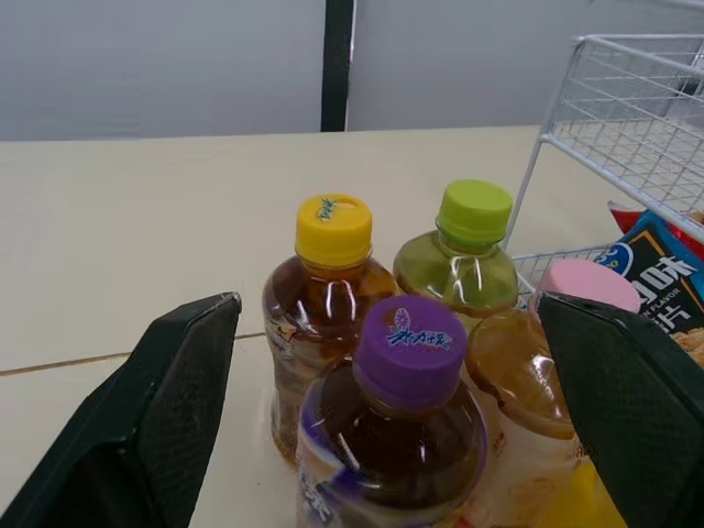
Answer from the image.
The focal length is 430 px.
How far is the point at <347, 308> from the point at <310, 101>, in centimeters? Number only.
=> 67.7
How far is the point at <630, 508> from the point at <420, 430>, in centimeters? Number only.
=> 5.8
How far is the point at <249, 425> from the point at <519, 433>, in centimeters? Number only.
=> 17.1
